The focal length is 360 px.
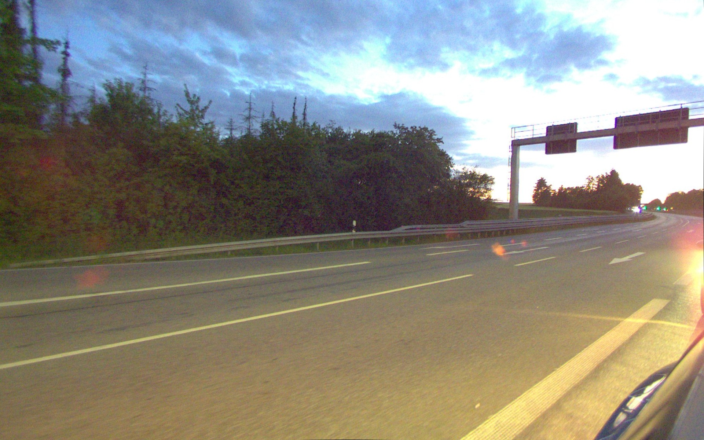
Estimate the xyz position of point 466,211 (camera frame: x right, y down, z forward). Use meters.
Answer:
(9.81, -0.35, 30.06)

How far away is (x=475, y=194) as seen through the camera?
103 ft

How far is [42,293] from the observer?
7.00 m

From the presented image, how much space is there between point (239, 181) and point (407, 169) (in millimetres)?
12084

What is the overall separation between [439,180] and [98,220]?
21632mm

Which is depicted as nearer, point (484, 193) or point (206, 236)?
point (206, 236)

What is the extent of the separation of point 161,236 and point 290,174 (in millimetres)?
7988

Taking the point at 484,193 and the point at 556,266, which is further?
the point at 484,193

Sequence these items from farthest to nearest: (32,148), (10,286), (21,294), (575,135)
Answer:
(575,135) → (32,148) → (10,286) → (21,294)

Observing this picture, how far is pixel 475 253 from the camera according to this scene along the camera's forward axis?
13.8 metres

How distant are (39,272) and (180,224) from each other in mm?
7918

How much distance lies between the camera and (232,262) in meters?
11.4

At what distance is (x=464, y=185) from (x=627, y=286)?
23333 mm

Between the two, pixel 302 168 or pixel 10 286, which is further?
pixel 302 168

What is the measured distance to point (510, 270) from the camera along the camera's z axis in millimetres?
9498

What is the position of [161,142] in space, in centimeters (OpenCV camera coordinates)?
(-840, -321, 1650)

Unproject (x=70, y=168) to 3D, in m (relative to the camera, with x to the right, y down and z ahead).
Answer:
(-11.37, -1.87, 14.93)

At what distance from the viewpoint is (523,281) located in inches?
312

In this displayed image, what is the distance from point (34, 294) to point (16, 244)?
30.3 ft

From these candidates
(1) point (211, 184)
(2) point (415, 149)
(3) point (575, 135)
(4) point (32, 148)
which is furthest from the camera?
(3) point (575, 135)

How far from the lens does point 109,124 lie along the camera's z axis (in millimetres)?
19514

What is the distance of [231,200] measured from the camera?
61.4 feet

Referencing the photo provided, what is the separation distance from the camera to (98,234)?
1494 cm
